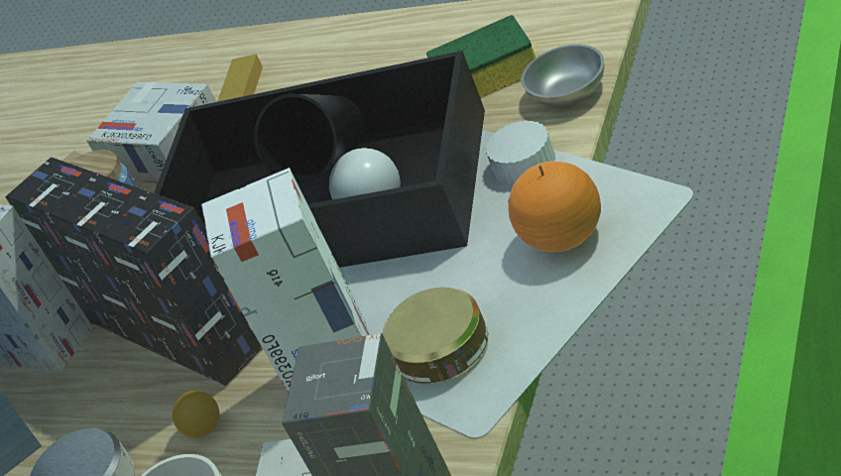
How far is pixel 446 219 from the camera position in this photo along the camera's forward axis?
1318 millimetres

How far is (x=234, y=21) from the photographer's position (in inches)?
142.74

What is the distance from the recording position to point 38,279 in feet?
4.470

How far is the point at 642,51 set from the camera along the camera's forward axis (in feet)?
9.800

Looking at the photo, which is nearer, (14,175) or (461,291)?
(461,291)

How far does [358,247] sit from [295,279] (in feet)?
0.677

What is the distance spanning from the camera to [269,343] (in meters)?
1.185

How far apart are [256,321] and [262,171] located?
0.383m

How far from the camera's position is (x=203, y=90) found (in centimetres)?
158.3

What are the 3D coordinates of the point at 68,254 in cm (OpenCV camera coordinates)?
(-31.6, 1.5, 133.2)

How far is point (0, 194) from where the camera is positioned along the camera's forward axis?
1667 millimetres

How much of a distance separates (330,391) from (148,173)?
65.8 cm

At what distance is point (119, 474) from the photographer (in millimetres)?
1231

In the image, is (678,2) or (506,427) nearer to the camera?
(506,427)

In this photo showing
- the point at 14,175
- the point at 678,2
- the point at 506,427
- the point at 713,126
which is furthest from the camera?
the point at 678,2

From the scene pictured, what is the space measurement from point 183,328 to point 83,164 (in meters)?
0.269

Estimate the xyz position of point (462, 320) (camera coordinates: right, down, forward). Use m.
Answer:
(0.035, 0.068, 1.214)
